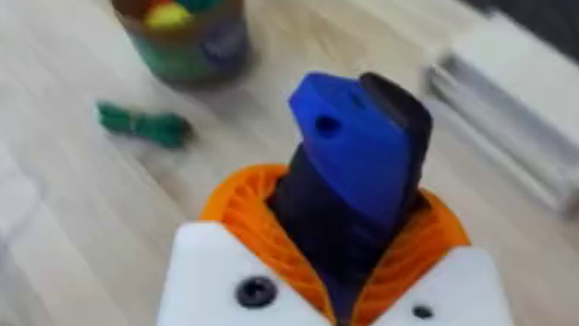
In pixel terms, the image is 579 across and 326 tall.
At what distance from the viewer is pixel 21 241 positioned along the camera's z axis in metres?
0.531

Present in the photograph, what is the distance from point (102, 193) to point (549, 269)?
1.368 feet

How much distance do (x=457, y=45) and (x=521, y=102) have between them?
0.091 meters

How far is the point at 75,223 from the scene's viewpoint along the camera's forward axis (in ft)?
1.756

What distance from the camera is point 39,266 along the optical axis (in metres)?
0.512

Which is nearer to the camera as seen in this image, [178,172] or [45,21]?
[178,172]

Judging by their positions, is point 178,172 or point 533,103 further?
point 178,172

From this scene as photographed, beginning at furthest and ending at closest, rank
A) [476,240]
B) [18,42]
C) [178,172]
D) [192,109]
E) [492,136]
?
[18,42]
[192,109]
[178,172]
[492,136]
[476,240]

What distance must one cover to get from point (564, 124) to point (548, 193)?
0.208 feet

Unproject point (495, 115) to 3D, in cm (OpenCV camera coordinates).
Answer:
(19.6, -4.5, 50.4)

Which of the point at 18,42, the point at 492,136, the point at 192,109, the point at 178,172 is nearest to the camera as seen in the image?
the point at 492,136

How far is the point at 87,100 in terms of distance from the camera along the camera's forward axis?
0.626 m

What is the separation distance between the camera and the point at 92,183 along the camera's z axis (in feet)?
1.836

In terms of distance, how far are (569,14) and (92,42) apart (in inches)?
67.07

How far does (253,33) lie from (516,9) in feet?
4.983

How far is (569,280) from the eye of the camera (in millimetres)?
439

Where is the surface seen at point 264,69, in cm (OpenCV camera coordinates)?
(-2.8, -10.6, 62.2)

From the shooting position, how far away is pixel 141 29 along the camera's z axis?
21.22 inches

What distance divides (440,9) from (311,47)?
163mm

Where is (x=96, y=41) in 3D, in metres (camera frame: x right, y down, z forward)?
(-0.234, -0.149, 0.683)

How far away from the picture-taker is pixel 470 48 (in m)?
0.527

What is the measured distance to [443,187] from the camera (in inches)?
19.83

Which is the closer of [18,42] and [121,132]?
[121,132]
